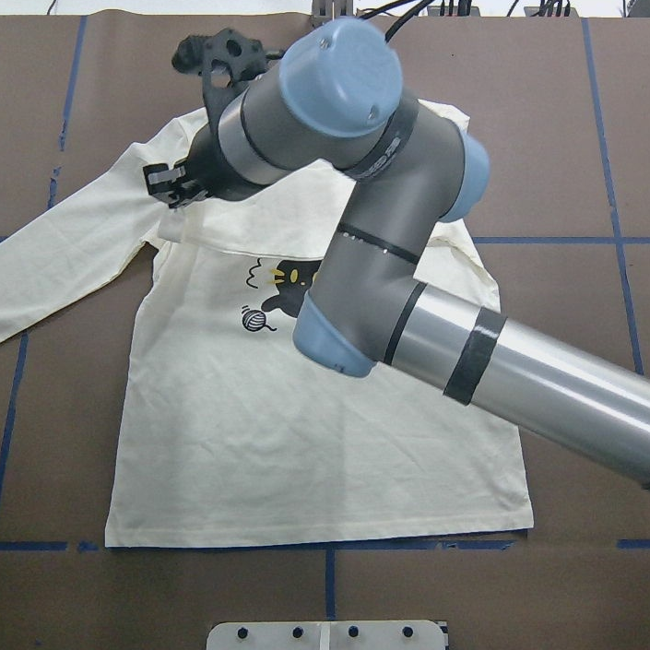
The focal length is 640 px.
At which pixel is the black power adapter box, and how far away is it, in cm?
(647, 2), 111.9 cm
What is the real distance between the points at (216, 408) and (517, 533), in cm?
39.5
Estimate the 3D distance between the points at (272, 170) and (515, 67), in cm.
65.6
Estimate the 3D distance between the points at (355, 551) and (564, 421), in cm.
37.3
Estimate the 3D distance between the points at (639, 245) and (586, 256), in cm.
7.6
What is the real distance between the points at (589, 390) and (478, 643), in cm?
39.8
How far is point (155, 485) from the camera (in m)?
0.779
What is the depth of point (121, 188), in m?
0.920
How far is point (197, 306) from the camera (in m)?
0.860
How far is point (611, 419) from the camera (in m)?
0.469
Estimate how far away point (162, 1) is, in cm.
119.1
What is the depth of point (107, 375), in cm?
82.6
